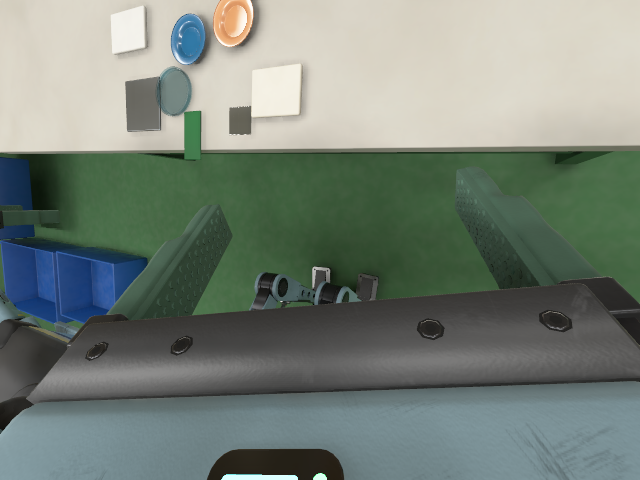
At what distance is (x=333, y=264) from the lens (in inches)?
58.06

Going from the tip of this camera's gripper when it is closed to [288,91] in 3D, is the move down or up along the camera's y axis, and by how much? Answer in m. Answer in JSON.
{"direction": "up", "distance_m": 0.259}

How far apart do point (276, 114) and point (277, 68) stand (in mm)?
82

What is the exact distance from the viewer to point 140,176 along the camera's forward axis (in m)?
1.969

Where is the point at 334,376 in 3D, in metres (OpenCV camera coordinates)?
(0.002, 0.023, 0.054)

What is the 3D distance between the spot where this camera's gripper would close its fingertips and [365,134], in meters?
0.429

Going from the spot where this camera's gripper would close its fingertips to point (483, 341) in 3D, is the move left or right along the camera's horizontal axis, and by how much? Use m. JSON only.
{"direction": "right", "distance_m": 0.021}

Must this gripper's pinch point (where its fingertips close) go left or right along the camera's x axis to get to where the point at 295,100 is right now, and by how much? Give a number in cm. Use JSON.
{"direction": "left", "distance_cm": 5.2}

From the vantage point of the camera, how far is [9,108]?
1.022 meters

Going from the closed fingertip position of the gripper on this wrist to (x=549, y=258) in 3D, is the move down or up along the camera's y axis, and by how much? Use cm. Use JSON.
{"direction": "down", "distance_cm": 2.1}

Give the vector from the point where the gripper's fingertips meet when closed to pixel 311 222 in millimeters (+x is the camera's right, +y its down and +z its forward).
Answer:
(-47, -67, 1347)

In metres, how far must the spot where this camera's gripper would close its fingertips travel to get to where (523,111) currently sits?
0.437

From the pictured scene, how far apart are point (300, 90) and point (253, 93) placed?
0.103 metres

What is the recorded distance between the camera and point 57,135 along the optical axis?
3.038ft

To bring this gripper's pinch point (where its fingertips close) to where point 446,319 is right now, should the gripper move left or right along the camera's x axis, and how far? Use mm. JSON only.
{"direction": "right", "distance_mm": 17}

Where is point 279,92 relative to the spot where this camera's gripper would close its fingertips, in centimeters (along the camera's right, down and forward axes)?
(-8.3, -26.1, 44.0)

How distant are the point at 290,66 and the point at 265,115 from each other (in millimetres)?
98

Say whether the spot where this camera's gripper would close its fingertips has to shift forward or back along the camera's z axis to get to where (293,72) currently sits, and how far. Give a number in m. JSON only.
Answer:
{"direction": "forward", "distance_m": 0.423}

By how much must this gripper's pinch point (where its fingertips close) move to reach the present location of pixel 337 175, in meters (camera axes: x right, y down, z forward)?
(0.072, -0.274, 1.266)

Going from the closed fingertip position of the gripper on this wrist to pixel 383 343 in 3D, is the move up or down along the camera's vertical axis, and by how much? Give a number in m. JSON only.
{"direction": "down", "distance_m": 0.035}
